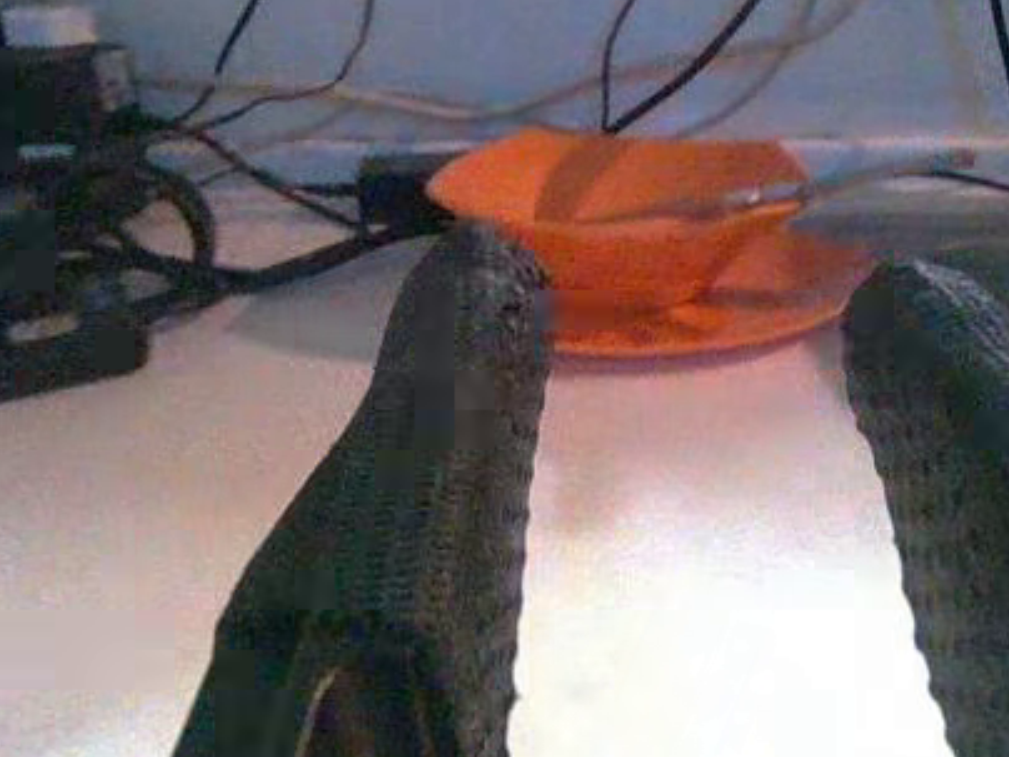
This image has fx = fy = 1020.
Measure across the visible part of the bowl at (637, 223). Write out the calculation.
True size ≈ 15.0 cm
Edges: (456, 213), (770, 231)
Size in pixels = √((770 − 456)² + (231 − 213)²) = 315 px
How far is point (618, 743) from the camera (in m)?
0.234
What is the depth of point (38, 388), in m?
0.413
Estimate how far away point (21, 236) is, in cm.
40.0
